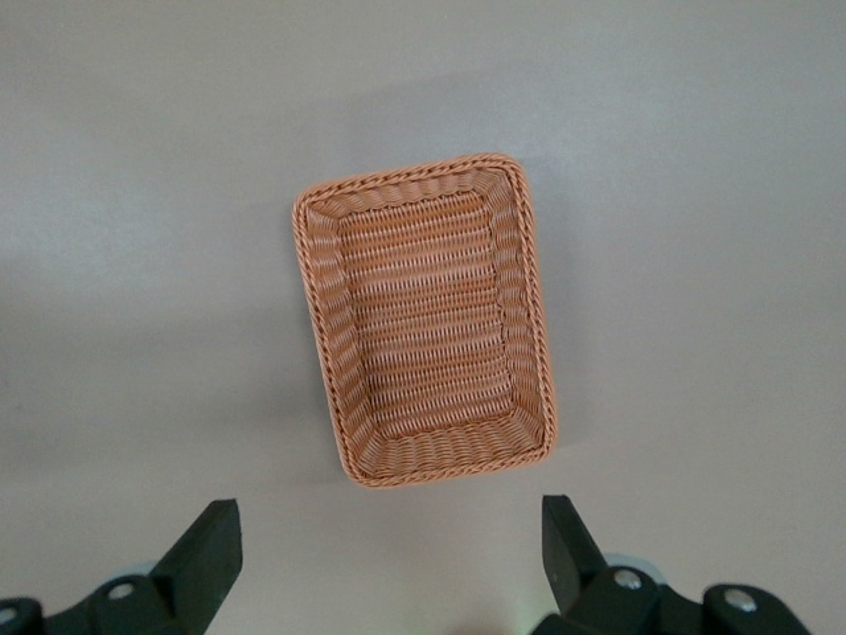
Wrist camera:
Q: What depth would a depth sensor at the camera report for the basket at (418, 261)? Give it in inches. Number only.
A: 23.2
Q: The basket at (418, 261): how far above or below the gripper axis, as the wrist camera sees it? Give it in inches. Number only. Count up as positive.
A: +3.0
